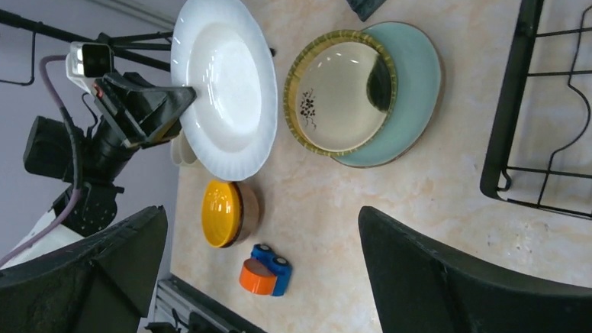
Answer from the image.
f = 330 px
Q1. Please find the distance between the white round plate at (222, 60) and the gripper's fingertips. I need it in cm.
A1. roughly 23.2cm

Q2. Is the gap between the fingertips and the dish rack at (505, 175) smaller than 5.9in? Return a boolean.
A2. False

